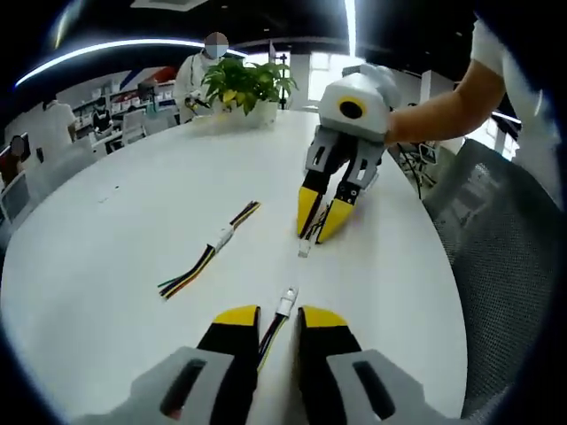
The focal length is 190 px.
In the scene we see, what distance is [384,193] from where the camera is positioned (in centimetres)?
29.0

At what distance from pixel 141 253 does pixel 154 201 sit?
0.11 metres

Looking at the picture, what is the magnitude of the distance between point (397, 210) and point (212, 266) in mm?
264

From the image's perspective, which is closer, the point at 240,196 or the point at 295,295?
the point at 295,295

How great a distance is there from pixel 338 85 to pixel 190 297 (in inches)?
8.96

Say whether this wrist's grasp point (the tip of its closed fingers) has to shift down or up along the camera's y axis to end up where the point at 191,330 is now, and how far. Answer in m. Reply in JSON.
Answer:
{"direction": "down", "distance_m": 0.030}

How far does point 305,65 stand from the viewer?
3.68m

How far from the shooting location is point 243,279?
0.15 metres

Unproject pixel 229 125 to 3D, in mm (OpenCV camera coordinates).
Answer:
(-206, -370, 648)

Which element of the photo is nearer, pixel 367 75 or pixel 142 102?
pixel 367 75

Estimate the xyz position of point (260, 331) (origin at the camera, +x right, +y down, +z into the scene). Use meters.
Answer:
(-0.016, 0.078, 0.113)

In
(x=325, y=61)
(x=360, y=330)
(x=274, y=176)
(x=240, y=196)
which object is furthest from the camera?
(x=325, y=61)

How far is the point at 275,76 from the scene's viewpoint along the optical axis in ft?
1.81

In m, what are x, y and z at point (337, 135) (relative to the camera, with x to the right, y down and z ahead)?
(0.063, -0.097, 0.195)

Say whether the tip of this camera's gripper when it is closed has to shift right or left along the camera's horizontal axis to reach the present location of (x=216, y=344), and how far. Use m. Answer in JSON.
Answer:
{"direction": "left", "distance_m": 0.026}

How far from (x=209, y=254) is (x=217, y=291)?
0.04m

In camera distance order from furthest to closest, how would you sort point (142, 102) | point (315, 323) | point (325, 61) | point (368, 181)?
point (325, 61), point (142, 102), point (368, 181), point (315, 323)

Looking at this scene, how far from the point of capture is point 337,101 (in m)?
0.15

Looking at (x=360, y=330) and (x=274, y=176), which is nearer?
(x=360, y=330)

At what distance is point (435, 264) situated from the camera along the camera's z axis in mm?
161

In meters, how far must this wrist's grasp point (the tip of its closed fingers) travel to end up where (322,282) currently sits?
0.04

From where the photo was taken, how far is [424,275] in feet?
0.49

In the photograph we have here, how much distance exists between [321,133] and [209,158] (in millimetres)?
282

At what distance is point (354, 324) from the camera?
117mm

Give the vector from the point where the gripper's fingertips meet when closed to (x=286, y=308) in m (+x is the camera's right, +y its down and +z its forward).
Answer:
(0.006, 0.014, 0.001)

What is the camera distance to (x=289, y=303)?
13.0 cm

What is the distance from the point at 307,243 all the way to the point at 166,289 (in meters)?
0.14
